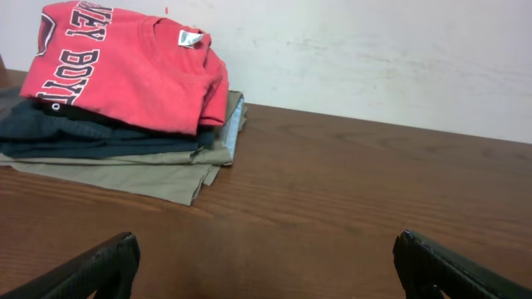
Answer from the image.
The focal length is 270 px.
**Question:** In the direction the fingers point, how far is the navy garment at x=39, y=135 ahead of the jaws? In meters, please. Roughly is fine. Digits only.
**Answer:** 0.23

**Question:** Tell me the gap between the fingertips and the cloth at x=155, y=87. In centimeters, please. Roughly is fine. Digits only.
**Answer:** 30

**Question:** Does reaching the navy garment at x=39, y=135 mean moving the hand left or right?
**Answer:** left

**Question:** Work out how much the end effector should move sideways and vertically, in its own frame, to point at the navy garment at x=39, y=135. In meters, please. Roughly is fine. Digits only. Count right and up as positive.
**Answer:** [-0.28, -0.06]

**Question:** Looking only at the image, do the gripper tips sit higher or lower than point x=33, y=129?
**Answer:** lower

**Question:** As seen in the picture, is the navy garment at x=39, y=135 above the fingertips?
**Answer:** yes

